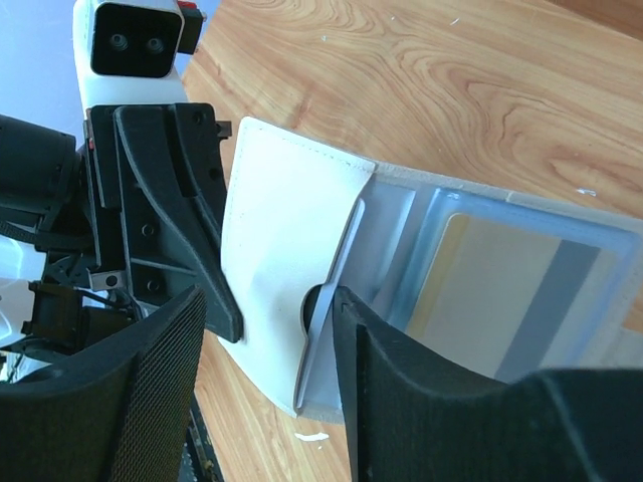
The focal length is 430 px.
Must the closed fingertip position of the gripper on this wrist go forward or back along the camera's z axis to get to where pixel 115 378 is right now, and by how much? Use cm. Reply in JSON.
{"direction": "back", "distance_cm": 7.9}

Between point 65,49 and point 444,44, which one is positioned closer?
point 444,44

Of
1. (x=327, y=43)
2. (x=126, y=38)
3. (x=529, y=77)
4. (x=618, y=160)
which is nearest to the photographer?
(x=126, y=38)

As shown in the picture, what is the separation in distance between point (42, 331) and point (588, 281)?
0.490m

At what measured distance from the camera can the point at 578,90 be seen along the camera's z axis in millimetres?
255

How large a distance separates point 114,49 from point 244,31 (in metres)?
0.393

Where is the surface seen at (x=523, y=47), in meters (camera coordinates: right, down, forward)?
(0.128, -0.123, 0.283)

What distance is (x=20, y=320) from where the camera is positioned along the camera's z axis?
0.420 metres

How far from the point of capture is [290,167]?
14.5cm

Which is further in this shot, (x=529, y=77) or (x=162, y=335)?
(x=529, y=77)

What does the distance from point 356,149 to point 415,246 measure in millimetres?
233

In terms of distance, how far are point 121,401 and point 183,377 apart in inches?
1.69

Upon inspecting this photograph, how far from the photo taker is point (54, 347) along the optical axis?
456 mm

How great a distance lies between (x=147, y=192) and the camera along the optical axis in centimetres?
19.3

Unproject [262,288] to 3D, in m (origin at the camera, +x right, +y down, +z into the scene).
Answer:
(-0.022, 0.018, 0.161)

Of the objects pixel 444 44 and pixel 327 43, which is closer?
pixel 444 44

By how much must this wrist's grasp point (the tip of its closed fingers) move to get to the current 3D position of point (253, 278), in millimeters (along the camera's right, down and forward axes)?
(-8, -4, 16)

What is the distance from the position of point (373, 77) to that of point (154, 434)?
34.3 centimetres

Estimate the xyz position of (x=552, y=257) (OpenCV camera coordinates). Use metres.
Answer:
(0.076, 0.005, 0.149)

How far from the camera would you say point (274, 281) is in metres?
0.156

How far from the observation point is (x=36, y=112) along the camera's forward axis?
0.615m

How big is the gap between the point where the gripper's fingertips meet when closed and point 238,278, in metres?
0.028

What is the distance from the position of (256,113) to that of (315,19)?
0.116 metres

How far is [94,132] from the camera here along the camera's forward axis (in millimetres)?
199

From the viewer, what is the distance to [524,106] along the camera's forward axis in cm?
27.4

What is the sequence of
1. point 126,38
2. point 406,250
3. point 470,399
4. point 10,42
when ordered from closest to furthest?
1. point 470,399
2. point 406,250
3. point 126,38
4. point 10,42

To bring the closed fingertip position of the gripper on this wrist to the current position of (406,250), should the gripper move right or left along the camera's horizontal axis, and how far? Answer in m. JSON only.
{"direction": "right", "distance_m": 0.045}
